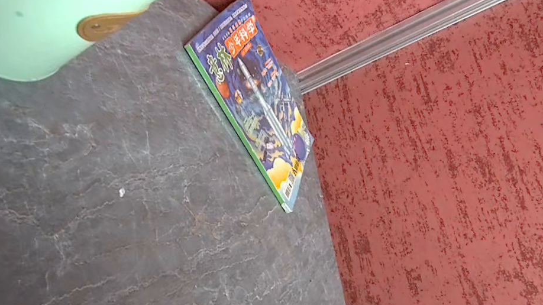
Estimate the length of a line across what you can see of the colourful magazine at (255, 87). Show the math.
True span ≈ 25.8 cm
Endpoints: (214, 18), (303, 166)
Span in the image = √((303 - 214)² + (166 - 18)²) = 173 px
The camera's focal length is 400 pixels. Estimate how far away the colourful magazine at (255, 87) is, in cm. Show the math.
Distance = focal length × true span / span in the image = 400 × 25.8 / 173 = 59.7 cm
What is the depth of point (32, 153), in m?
0.281
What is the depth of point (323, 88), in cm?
84.6
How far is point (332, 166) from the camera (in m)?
0.804
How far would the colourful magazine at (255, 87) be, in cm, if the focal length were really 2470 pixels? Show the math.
Distance = focal length × true span / span in the image = 2470 × 25.8 / 173 = 368.4 cm
